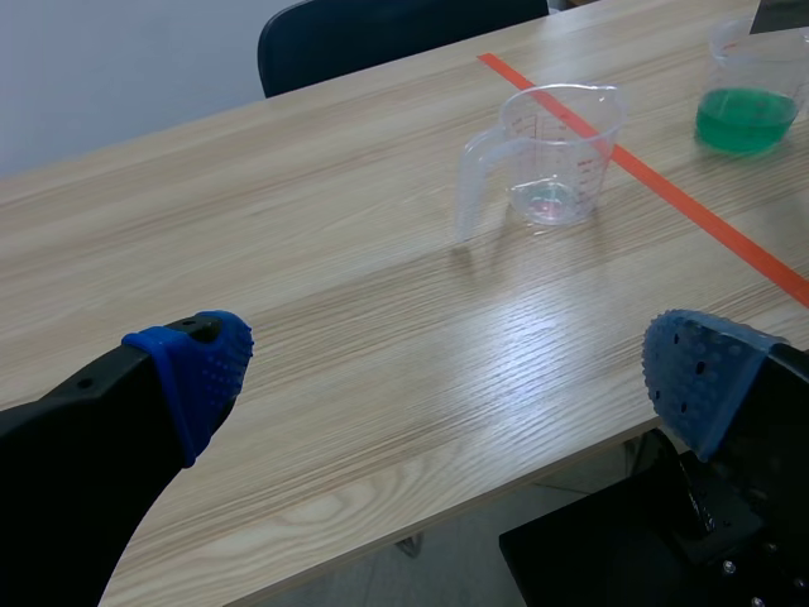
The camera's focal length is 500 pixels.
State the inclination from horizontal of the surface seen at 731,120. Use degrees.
85 deg
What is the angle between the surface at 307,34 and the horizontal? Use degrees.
53 deg
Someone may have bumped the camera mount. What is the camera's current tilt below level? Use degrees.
47 deg
